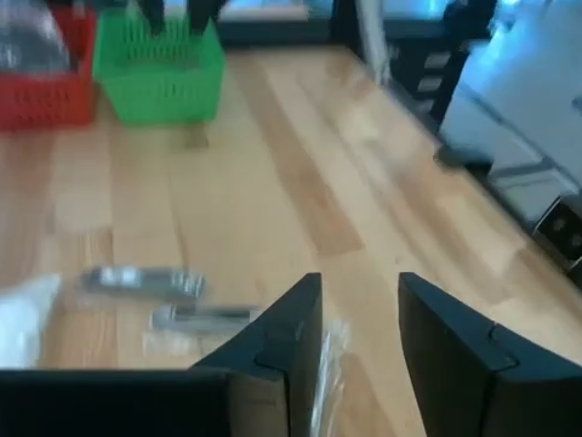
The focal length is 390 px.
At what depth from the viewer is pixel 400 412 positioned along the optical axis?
21.5cm

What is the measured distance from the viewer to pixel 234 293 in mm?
267

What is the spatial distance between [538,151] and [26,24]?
208.1cm

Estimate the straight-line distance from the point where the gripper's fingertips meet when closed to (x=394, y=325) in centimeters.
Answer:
16.2

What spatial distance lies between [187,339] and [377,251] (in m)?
0.150

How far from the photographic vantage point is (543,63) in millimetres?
2477

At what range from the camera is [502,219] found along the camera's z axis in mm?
336

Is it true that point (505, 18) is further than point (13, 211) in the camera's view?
Yes

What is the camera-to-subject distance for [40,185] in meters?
0.331

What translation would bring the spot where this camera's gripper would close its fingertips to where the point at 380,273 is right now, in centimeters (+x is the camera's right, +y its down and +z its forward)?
(4.5, 2.1, 17.7)

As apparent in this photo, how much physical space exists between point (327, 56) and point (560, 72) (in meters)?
2.596

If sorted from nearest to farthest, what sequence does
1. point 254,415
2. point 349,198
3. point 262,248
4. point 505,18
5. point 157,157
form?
point 254,415
point 262,248
point 349,198
point 157,157
point 505,18

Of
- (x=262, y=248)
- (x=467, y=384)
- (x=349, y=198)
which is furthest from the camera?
(x=349, y=198)

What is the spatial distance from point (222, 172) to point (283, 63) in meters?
0.241

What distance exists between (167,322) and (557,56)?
10.507 ft

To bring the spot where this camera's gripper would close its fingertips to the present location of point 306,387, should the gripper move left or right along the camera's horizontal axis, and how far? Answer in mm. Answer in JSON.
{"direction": "left", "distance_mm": 18}

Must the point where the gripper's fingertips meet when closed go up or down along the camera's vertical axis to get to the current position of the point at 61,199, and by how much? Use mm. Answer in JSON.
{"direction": "up", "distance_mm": 35}

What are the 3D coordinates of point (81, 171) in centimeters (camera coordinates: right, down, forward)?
(-17.4, -3.9, 34.6)

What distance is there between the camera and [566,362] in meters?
0.056

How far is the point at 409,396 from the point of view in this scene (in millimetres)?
222

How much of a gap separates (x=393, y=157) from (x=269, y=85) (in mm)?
185

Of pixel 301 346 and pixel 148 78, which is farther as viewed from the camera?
pixel 148 78

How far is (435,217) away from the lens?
33.3 cm

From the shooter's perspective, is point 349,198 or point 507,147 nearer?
point 349,198

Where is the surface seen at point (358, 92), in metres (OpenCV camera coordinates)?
(0.085, -0.157, 0.486)

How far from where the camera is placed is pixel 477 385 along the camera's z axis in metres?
0.059

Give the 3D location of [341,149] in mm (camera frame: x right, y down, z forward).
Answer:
(52, -69, 396)
